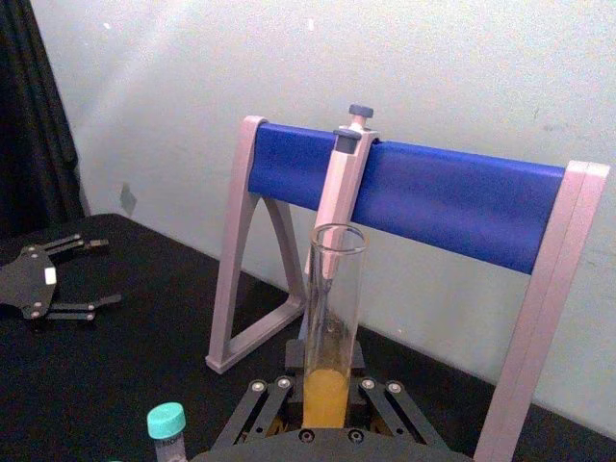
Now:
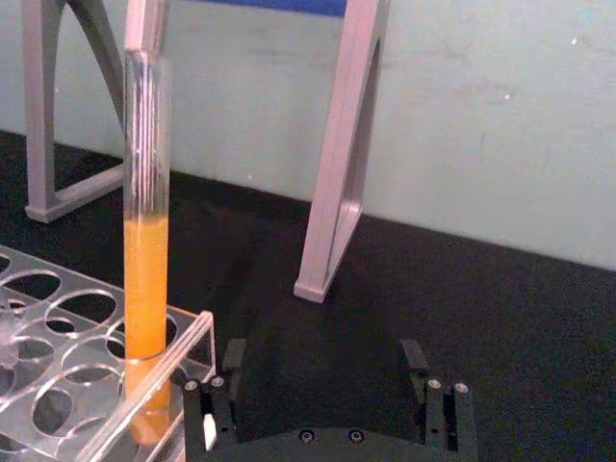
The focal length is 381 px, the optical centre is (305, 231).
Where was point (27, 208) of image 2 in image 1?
[206, 358]
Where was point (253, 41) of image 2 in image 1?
hidden
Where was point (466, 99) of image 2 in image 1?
out of view
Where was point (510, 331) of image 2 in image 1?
out of view
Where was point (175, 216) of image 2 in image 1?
hidden
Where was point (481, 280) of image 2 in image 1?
out of view
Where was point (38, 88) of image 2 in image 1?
[231, 268]
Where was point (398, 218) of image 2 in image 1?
[574, 417]
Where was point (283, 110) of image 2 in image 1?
[442, 280]
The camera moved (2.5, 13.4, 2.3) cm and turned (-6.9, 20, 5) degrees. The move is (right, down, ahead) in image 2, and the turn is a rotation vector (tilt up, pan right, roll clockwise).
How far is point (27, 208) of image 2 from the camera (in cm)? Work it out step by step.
Match in image 1: (206, 358)
Lens distortion: small
Without the rotation = (206, 358) rotated by (6.9, -20, -5) degrees = (62, 340)
Disparity in y = 340 - 208 = 132 px
Pixels from centre = 340 - 231 = 109 px
Depth = (focal length * move down - pixels from centre * move ahead) / disparity = (381 * 13.4 - 109 * 2.3) / 132 = (5105.4 - 250.7) / 132 = 4854.7 / 132 = 36.8 cm
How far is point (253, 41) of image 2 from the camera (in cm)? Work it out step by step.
Match in image 1: hidden, so can't triangulate
Depth by eye ≈ 40.9 cm
